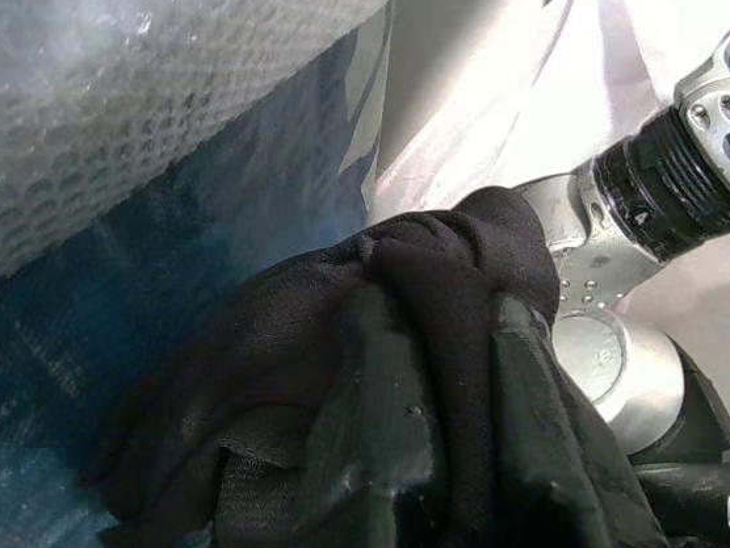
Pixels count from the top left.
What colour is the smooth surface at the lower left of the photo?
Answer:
Dark blue
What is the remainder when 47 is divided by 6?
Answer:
Five
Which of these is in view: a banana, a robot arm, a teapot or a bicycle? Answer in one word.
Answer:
Robot
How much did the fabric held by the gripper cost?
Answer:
I can't tell its price from a photo.
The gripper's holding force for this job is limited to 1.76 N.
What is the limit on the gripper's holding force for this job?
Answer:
The holding force is limited to 1.76 N.
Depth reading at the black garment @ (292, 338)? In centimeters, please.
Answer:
11.0
